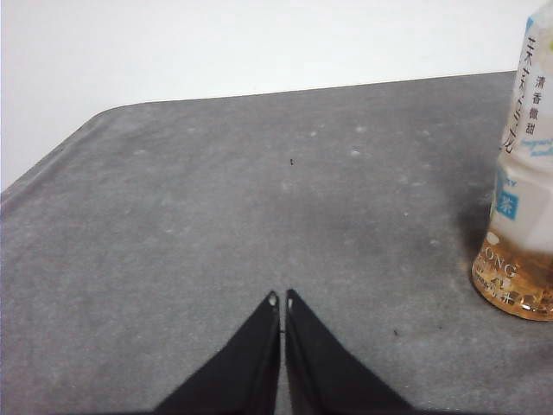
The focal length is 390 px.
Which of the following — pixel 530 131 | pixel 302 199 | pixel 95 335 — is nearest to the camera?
pixel 530 131

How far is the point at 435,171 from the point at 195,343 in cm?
29.3

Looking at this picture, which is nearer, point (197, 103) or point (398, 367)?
point (398, 367)

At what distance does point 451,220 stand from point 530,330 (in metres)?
0.118

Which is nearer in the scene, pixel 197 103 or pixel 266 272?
pixel 266 272

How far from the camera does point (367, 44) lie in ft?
2.092

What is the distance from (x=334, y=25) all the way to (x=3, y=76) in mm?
567

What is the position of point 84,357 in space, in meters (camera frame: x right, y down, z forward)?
(-0.130, 0.098, 0.257)

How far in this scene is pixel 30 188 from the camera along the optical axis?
46.7 cm

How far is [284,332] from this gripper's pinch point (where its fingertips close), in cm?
13.9

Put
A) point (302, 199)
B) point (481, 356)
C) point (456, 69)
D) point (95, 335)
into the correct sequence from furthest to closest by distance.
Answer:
point (456, 69) → point (302, 199) → point (95, 335) → point (481, 356)

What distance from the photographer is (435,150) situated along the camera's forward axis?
0.448m

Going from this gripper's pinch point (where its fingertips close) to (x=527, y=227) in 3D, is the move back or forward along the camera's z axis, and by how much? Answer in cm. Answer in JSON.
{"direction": "forward", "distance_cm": 8.9}

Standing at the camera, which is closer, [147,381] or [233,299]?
[147,381]

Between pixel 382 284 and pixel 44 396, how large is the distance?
0.228 meters

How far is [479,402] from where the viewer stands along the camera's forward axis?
20.7cm

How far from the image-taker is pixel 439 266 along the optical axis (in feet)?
0.963

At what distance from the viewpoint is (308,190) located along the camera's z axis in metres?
0.403

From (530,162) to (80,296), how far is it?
12.36 inches

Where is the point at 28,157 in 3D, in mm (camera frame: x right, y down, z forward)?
(-482, -96, 749)

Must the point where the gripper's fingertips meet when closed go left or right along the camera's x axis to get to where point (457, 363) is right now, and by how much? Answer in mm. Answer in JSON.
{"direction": "right", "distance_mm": 99}

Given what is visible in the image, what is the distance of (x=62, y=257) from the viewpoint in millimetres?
349

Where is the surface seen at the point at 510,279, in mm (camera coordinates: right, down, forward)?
(135, 43, 235)

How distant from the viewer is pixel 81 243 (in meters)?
0.365

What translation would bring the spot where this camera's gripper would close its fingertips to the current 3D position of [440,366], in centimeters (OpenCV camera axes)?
(8.9, 6.1, 10.3)

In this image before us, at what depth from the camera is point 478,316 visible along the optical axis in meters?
0.253

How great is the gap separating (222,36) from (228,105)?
4.25 inches
